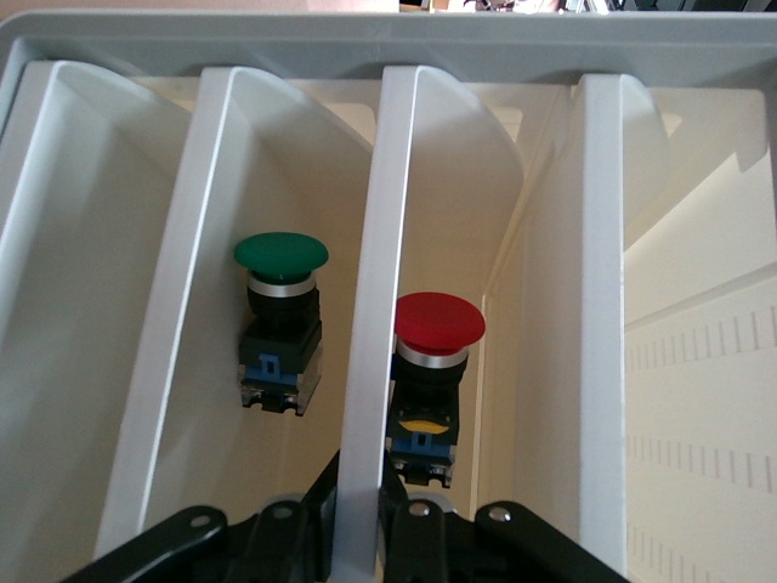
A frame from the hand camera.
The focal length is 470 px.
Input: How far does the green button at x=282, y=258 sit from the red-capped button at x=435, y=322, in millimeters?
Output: I get 67 millimeters.
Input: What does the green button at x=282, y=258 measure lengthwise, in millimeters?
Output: 37 millimeters or so.
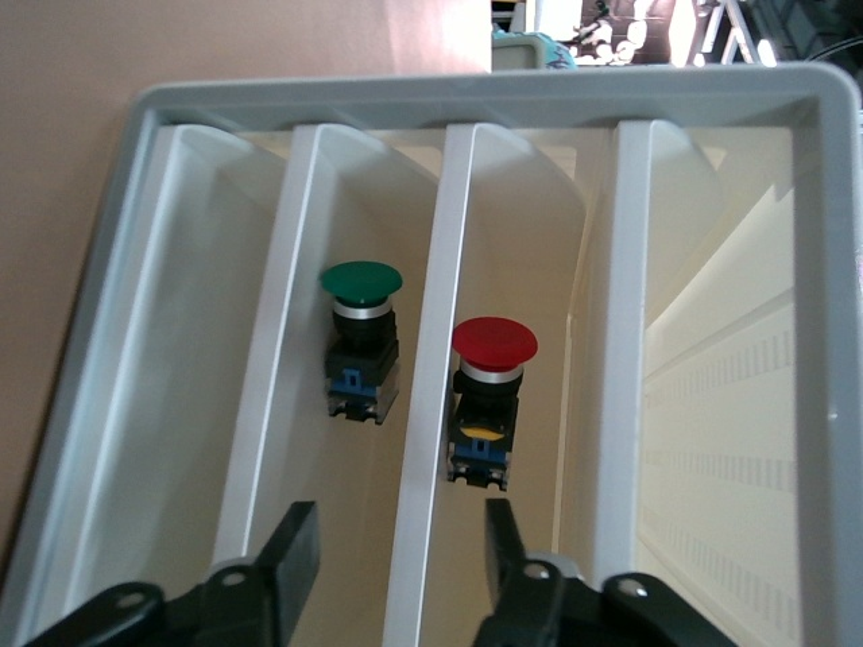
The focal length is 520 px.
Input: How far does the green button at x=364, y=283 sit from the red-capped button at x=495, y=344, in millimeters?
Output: I get 68 millimeters.
